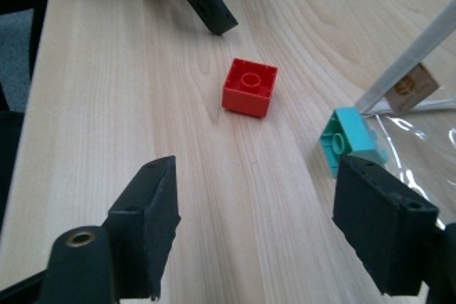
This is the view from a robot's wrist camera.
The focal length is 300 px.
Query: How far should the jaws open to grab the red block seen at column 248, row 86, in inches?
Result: Looks like 1.2 inches.
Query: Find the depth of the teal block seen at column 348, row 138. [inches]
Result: That's 6.6 inches.
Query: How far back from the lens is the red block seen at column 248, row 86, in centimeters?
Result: 19.9 centimeters.
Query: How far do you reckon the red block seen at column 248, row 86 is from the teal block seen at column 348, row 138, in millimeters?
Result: Roughly 71 millimeters.
